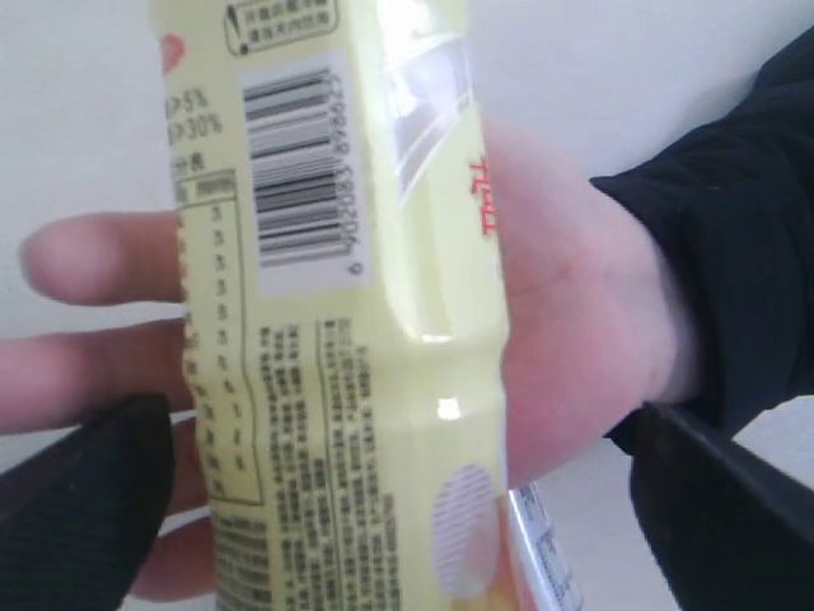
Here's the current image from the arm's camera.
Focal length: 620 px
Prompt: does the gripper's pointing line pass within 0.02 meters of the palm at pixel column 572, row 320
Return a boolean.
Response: false

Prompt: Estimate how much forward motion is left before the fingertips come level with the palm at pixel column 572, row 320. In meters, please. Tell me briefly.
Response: Around 0.016 meters to go.

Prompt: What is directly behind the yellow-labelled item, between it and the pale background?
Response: A person's open hand is behind it.

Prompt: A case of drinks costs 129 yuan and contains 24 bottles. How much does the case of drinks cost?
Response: The case of drinks costs 129 yuan.

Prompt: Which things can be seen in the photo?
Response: Yellow-labelled package, hand, dark sleeve, dark gripper fingers, pale surface

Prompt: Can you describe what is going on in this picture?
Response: An open hand, coming from a dark sleeve on the right, is seen against a pale surface with a packaged item lying across it. The item is wrapped in a glossy yellow label with printed text and a barcode. Blurry dark gripper fingers reach in from the lower left and lower right.

